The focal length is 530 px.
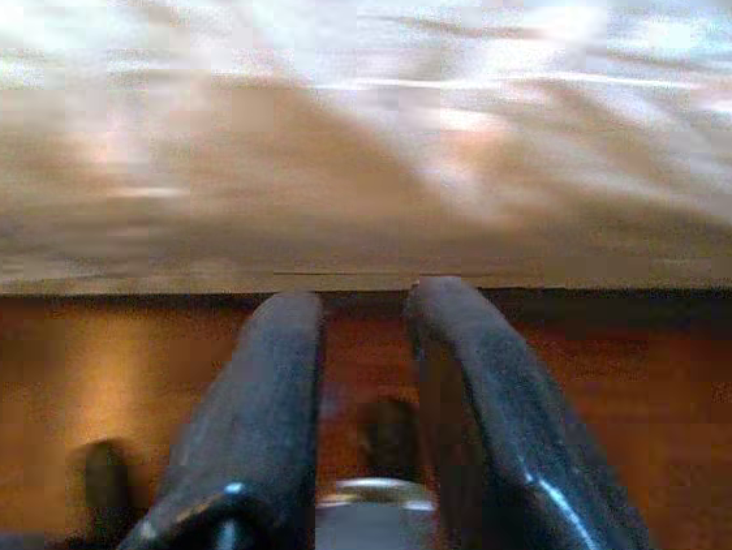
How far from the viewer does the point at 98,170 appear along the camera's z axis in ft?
0.94

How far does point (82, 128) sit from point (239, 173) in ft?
0.28

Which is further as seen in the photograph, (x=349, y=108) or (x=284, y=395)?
(x=349, y=108)

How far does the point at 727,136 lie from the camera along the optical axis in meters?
0.29

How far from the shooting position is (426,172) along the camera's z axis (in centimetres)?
29.2

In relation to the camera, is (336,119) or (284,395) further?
(336,119)

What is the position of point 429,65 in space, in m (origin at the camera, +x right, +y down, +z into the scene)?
(0.033, -0.111, 0.279)

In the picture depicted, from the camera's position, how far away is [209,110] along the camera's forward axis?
277 millimetres

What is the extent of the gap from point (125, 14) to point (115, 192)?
0.310 feet

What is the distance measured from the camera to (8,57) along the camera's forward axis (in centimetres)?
26.8

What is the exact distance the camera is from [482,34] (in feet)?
0.92

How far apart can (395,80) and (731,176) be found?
19.7cm

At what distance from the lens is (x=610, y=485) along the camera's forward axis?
5.9 centimetres

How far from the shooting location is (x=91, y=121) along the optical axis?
277 millimetres

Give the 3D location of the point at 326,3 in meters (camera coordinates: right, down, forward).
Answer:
(-0.022, -0.144, 0.276)

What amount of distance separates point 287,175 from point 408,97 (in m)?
0.08

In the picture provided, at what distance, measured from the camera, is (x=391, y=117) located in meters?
0.28

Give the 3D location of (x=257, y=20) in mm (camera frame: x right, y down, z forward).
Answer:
(-58, -134, 272)

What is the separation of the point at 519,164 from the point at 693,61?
10.7 cm

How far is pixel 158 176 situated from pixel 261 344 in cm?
25.1

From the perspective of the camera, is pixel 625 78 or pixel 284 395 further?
pixel 625 78
